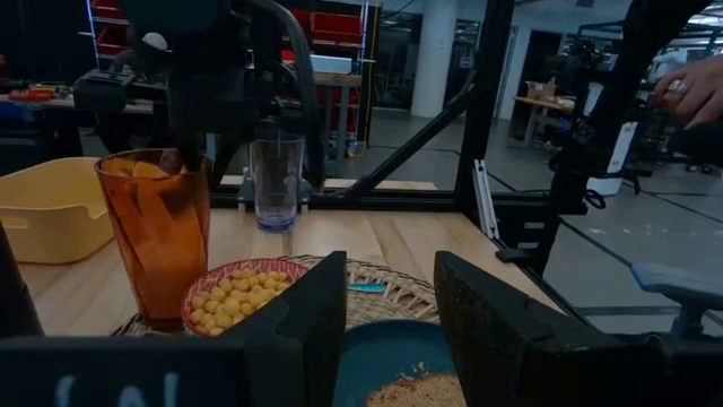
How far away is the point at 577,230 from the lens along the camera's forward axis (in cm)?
297.1

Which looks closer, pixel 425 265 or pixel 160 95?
pixel 160 95

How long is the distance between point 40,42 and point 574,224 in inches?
190.26

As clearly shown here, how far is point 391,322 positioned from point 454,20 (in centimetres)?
517.6

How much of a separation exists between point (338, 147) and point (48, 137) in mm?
1958

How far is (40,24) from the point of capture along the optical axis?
3103 millimetres

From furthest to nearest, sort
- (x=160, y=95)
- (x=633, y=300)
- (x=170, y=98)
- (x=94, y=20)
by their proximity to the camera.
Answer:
(x=94, y=20), (x=633, y=300), (x=160, y=95), (x=170, y=98)

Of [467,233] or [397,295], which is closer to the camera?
[397,295]

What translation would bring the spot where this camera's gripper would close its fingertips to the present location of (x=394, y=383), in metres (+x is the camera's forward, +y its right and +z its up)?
(0.183, 0.015, -0.123)

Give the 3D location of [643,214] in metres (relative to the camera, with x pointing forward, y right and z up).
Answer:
(3.469, 2.678, -0.072)

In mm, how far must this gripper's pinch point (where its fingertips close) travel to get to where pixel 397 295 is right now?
336

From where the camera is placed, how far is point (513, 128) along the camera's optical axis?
5.099m

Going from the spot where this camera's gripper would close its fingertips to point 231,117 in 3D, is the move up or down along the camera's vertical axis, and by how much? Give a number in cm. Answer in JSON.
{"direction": "up", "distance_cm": 8.4}

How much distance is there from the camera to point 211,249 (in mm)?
504

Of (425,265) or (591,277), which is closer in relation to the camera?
(425,265)

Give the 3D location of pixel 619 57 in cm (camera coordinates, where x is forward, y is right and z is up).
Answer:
(59.8, 42.2, 24.7)

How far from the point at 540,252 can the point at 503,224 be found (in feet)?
0.388

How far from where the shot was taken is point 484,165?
67.7 cm

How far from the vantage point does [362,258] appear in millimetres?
518

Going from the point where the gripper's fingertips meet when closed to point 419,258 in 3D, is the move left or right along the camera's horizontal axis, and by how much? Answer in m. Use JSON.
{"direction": "right", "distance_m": 0.071}

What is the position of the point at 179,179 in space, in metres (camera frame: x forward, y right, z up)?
(0.301, -0.153, 0.023)

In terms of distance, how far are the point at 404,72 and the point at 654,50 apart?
459.0cm

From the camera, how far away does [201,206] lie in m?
0.332

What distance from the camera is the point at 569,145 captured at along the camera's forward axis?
0.724 meters

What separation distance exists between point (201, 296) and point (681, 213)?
4.661 meters

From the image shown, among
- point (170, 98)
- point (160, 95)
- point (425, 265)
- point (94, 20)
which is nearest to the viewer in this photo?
point (170, 98)

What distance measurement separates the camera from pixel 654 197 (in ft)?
13.204
